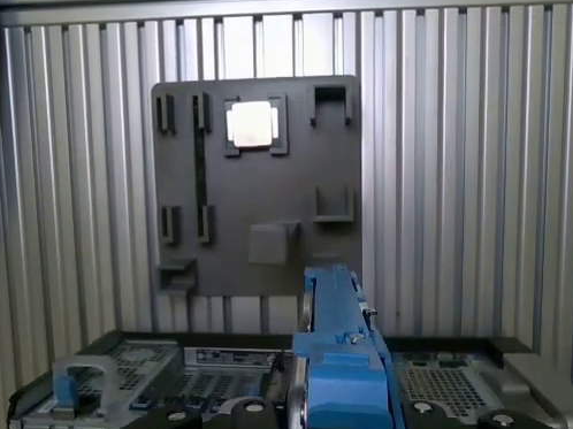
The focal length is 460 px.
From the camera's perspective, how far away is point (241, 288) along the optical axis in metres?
0.462

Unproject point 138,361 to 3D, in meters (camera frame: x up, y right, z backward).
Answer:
(-0.137, -0.137, -0.417)

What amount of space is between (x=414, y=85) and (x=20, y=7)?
0.413 m

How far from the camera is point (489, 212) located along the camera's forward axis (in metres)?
0.447

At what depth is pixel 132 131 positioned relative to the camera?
1.550ft

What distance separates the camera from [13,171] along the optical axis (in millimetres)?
483

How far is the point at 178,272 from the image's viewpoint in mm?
449

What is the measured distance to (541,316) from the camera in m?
0.443

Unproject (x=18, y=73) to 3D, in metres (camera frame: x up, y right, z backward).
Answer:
(0.146, -0.277, -0.481)

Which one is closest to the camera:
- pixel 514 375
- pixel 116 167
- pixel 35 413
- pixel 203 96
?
pixel 35 413

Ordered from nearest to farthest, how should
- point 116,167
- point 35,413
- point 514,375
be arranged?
point 35,413
point 514,375
point 116,167

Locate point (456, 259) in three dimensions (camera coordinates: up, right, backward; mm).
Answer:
(-45, 170, -450)

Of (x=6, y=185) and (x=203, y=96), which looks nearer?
(x=203, y=96)

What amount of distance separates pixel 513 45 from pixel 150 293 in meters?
0.440

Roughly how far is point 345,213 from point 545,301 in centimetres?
21.9

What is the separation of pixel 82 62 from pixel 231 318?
0.304 metres

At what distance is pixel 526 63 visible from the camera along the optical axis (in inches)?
17.53

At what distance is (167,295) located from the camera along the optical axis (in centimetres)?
43.3

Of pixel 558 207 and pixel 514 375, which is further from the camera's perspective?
pixel 558 207

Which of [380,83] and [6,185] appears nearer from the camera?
[380,83]

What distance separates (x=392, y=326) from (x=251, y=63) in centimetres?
30.0

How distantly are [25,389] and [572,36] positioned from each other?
567mm

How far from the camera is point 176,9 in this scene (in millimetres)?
467
